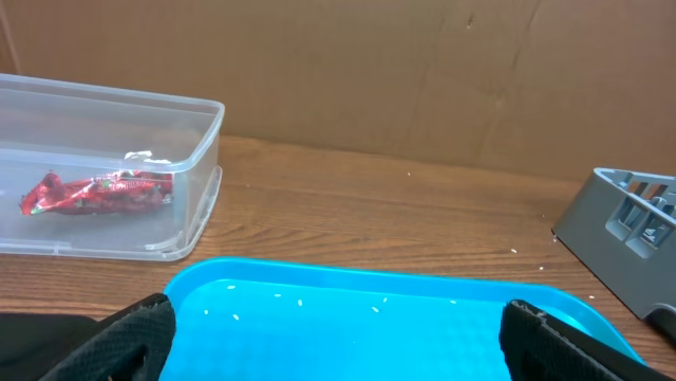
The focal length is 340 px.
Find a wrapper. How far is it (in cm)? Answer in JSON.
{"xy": [95, 191], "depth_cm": 29.7}
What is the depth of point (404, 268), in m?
0.375
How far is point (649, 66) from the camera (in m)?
0.581
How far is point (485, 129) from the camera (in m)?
0.624
